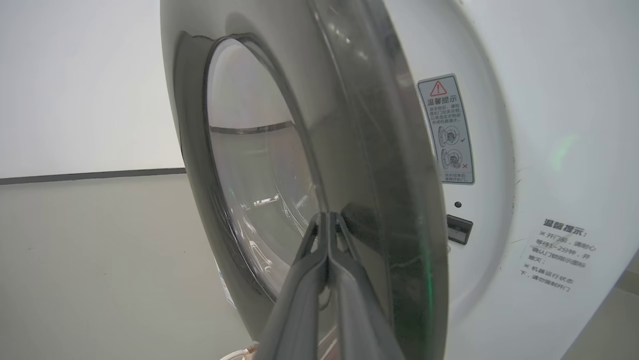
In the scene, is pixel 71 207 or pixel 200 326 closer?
pixel 200 326

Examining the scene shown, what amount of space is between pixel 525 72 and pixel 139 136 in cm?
181.6

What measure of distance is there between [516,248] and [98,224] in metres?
1.432

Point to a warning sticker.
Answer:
[445,129]

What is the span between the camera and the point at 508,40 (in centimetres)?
13.0

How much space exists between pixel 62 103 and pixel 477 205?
197.0 centimetres

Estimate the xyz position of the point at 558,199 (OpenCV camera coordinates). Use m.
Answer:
(0.138, 0.012, 0.135)

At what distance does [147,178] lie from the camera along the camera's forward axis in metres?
1.523

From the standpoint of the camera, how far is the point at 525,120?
0.136 metres

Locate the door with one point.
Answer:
[380,150]

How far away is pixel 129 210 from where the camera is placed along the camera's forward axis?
1.162m

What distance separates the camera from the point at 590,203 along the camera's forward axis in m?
0.125

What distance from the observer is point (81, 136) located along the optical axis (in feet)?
4.664

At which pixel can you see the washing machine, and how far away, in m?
[549,125], 0.129 m

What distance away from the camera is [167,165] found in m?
1.554

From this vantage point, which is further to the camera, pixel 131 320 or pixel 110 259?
pixel 110 259

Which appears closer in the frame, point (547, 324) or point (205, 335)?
point (547, 324)

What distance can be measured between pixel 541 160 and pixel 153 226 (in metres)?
1.245

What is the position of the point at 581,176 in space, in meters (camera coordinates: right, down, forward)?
(0.142, -0.001, 0.125)

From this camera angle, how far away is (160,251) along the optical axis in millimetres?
898
